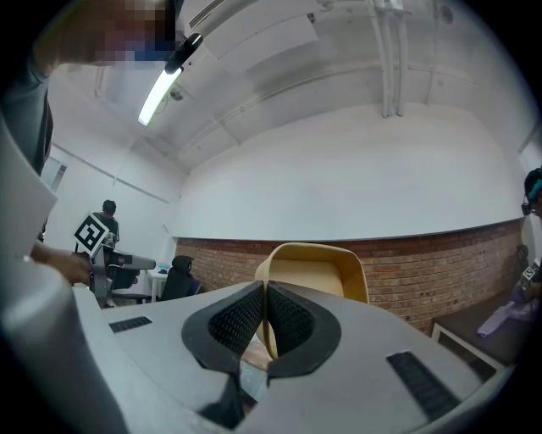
Can you tell how far pixel 333,176 is from the camera?
(A) 111.2 cm
(B) 71.1 cm

A

Estimate the real-world distance between pixel 196,219 and pixel 367,228.
(A) 229.3 cm
(B) 830.3 cm
(C) 120.5 cm
(D) 436.3 cm

A

Of pixel 327,286 and pixel 367,228, which sits deeper in the scene?
(A) pixel 367,228
(B) pixel 327,286

A

